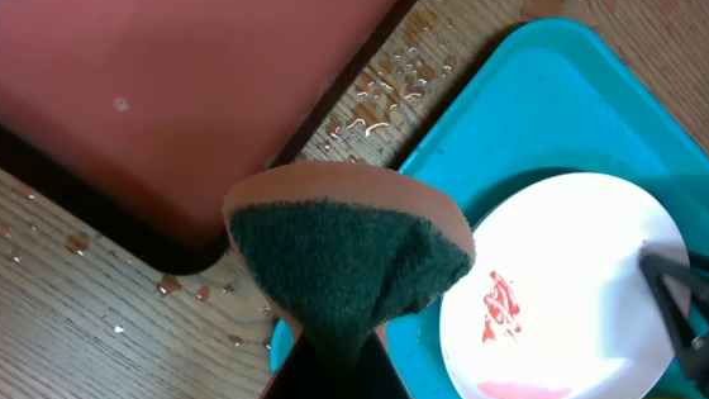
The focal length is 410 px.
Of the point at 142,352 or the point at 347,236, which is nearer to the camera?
the point at 347,236

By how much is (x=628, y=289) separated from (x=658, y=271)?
0.084 feet

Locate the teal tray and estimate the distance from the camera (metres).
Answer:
[538, 86], 0.275 metres

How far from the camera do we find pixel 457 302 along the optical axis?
11.15 inches

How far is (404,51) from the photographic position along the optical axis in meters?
0.258

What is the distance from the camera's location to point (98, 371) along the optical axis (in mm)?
246

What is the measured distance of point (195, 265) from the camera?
0.239 m

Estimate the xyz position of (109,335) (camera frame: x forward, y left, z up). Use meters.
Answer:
(0.244, 0.151, -0.083)

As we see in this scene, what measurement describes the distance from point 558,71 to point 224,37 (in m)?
0.214

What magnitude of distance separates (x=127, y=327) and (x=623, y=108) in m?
0.355

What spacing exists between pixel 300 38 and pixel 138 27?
0.290 feet

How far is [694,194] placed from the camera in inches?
12.27

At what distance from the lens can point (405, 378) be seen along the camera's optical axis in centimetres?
28.6

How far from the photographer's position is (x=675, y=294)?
0.284 meters

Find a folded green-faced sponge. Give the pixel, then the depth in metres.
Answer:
(348, 257), 0.073 metres

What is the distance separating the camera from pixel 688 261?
0.300 metres

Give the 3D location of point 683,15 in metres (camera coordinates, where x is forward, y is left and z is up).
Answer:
(0.294, -0.228, 0.128)

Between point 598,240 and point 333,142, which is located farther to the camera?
point 598,240

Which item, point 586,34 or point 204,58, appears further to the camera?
point 586,34
